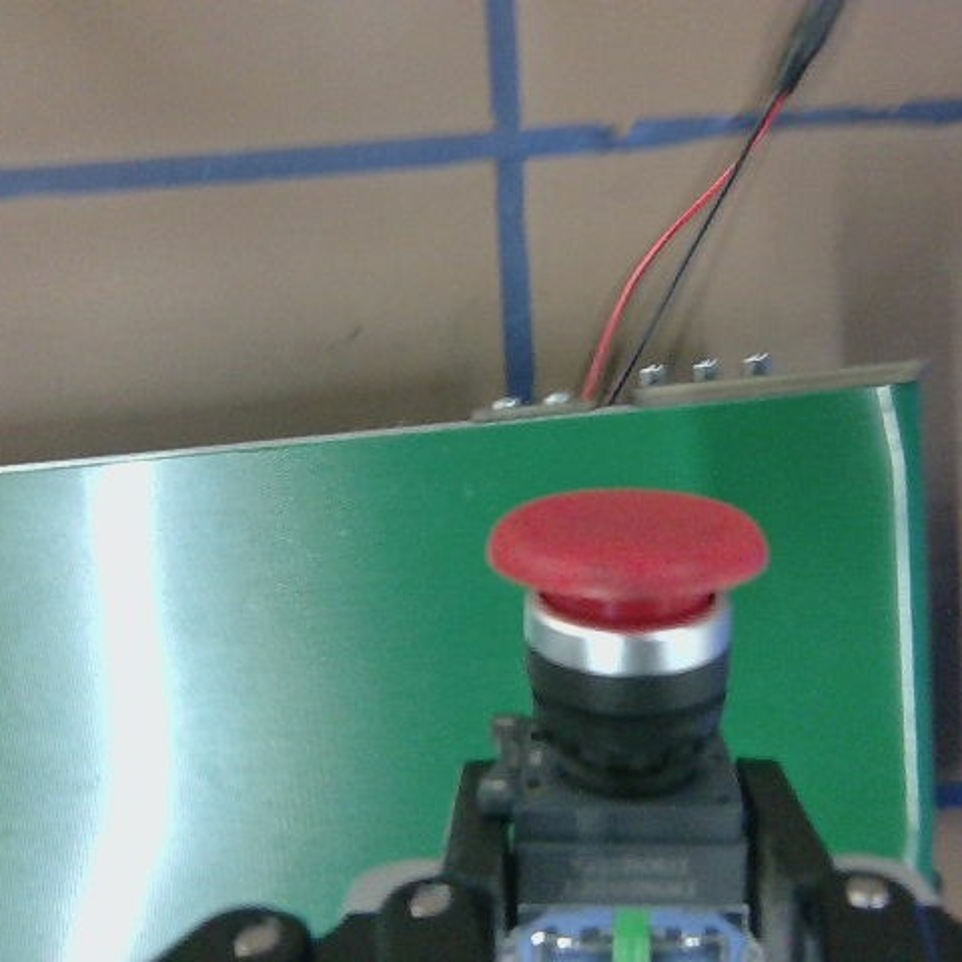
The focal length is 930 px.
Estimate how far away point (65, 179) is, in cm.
31.0
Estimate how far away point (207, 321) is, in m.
0.316
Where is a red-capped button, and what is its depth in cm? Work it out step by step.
Pixel: (616, 556)
Opposite edges: (490, 559), (766, 559)
Apparent span = 766 − 490 = 276 px
Real span ≈ 4.3 cm
Distance from the camera = focal length × real span / apparent span = 930 × 4.3 / 276 = 14.5 cm
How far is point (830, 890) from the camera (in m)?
0.111
